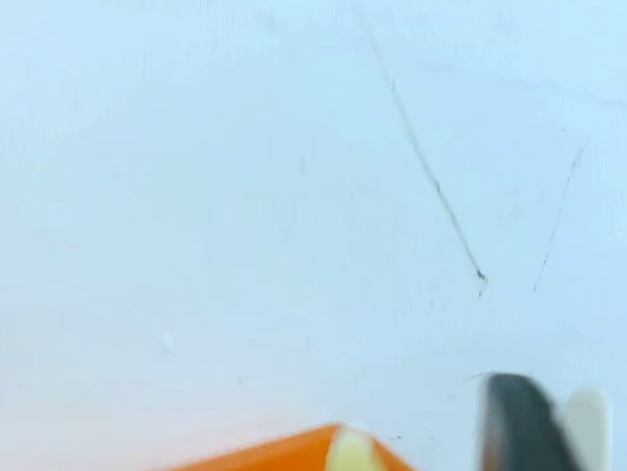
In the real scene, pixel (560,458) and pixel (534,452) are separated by 0.003 m, point to point.
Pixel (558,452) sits 0.087 m from the camera.
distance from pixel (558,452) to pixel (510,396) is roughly 0.015 m
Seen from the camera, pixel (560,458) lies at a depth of 0.086 m.
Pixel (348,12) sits 0.296 m from the camera.
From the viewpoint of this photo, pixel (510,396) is 0.102 m away.
